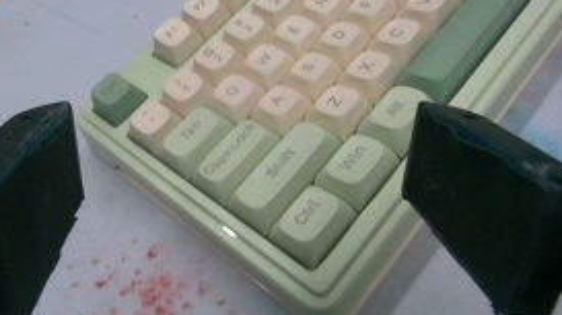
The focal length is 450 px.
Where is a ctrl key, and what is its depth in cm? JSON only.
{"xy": [315, 221], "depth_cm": 13.3}
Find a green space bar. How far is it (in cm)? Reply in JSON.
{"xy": [455, 50], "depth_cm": 15.3}
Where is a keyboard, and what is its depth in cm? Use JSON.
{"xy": [379, 11], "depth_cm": 17.3}
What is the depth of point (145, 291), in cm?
17.1
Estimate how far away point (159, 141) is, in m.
0.17
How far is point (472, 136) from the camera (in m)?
0.08
